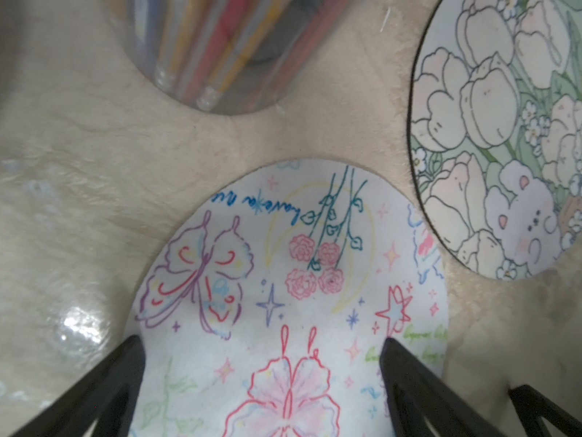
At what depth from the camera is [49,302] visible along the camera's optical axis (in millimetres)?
79

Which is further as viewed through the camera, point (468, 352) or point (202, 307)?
point (468, 352)

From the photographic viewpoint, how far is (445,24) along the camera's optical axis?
0.127 m

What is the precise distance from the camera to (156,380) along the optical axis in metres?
0.095

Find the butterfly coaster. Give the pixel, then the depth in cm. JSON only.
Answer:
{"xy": [289, 295], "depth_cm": 11.2}

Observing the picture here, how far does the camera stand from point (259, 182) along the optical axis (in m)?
0.102

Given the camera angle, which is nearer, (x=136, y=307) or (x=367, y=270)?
(x=136, y=307)

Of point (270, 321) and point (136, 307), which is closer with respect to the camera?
point (136, 307)

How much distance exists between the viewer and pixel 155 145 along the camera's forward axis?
0.283ft

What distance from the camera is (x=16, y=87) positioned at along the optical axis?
7.0cm

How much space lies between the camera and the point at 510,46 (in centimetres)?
14.3

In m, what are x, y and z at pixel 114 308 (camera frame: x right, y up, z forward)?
(-0.067, -0.032, 0.087)

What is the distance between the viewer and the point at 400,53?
0.396 ft

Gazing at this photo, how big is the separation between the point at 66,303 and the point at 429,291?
0.547ft

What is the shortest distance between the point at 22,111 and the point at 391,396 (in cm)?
15.7

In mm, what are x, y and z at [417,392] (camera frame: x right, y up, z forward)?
(38, -50, 79)

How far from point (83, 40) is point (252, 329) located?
0.119m

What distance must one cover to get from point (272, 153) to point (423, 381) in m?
0.089
